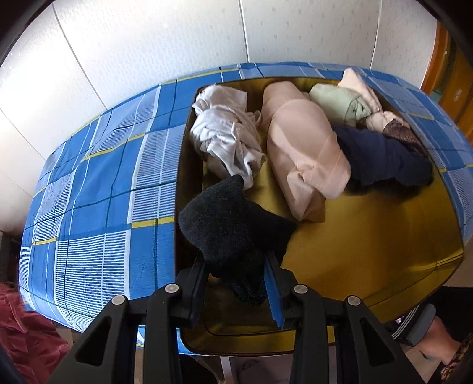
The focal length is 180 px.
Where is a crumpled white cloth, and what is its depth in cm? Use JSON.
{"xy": [228, 136], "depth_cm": 14.1}
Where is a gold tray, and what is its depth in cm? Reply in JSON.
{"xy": [384, 236], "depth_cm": 14.1}
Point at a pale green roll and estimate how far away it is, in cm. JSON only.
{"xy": [340, 108], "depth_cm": 16.1}
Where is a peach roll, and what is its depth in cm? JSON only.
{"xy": [304, 151], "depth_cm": 11.4}
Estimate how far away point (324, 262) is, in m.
0.14
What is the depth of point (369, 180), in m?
0.14
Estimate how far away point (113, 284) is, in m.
0.15
